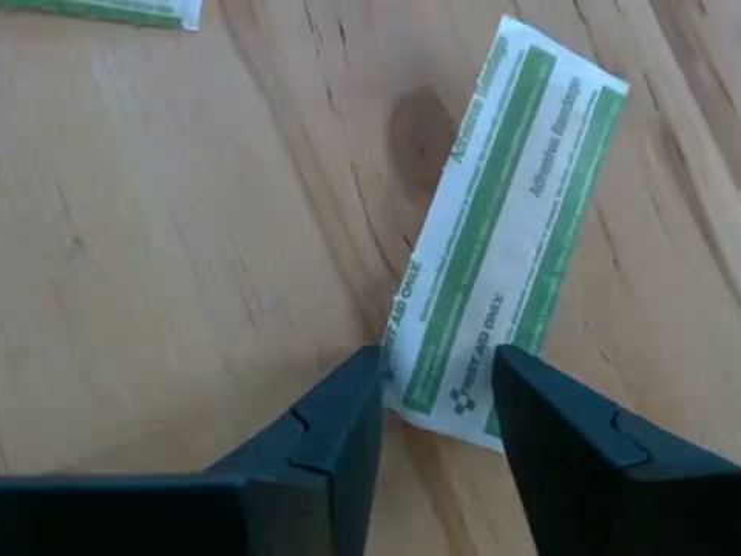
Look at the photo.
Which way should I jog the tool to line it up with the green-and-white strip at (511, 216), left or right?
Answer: right
